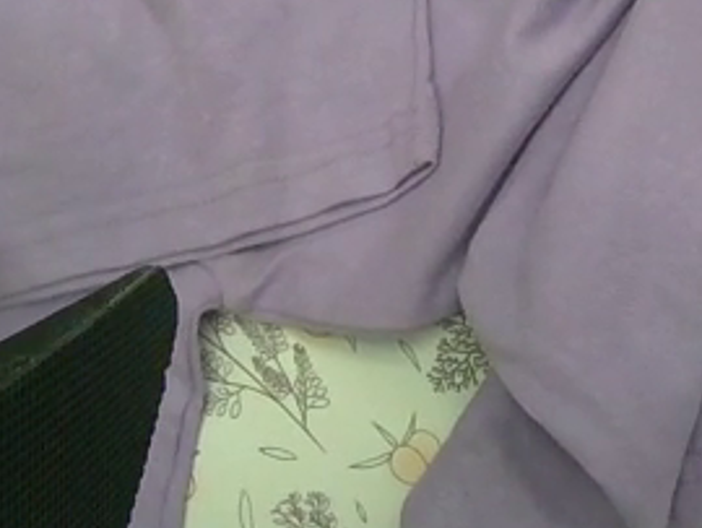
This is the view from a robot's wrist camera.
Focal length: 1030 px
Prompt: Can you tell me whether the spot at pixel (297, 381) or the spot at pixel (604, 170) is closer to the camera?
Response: The spot at pixel (604, 170).

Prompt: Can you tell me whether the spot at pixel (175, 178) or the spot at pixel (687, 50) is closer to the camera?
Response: The spot at pixel (687, 50).

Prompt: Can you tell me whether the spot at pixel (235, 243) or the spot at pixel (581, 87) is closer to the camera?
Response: The spot at pixel (581, 87).

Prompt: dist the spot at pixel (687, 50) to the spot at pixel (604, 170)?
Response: Around 1.4 inches.

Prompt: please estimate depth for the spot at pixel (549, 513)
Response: Around 10.2 inches.

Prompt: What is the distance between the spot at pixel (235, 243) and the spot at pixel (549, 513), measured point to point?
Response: Around 4.5 inches.

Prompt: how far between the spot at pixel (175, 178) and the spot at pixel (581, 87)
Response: Around 4.8 inches.

